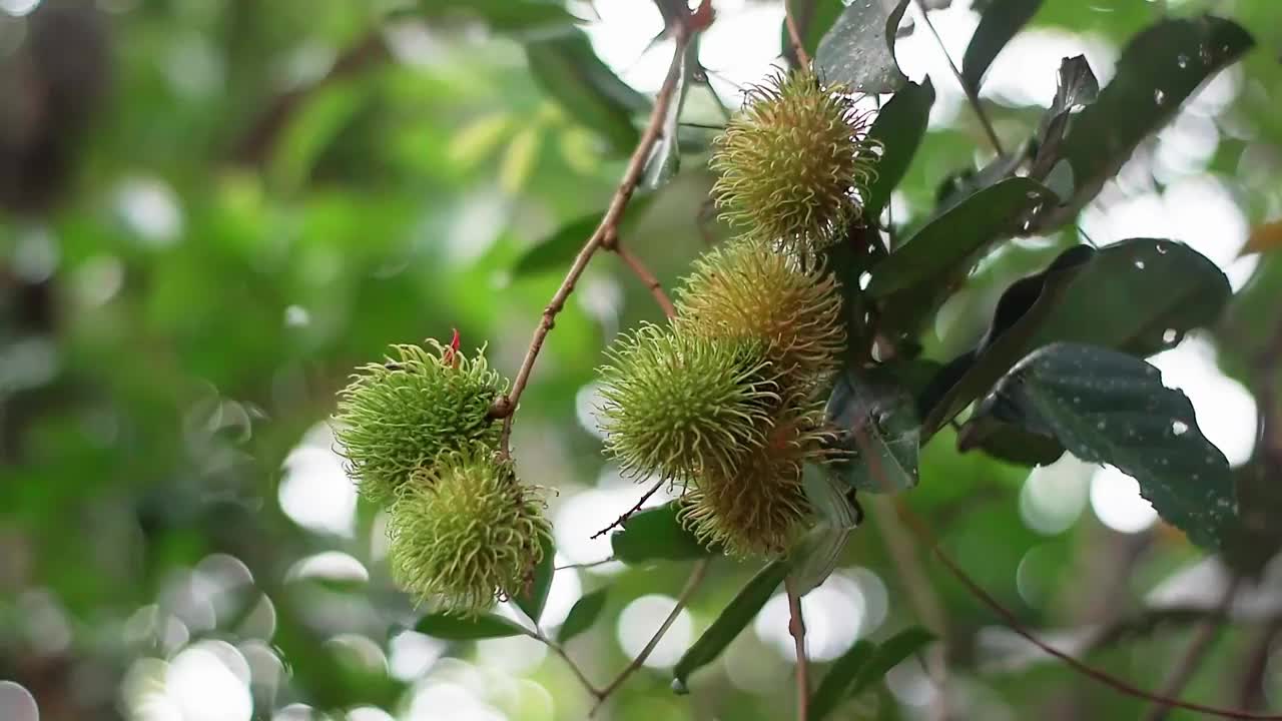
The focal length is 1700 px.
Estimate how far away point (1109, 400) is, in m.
0.474
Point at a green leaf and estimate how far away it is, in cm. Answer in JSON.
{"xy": [1122, 430], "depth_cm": 47.2}
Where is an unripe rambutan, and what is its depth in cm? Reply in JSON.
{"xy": [685, 402], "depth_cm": 49.9}
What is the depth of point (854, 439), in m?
0.494
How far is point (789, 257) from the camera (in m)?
0.530
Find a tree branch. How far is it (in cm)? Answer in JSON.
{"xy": [598, 236], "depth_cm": 52.7}
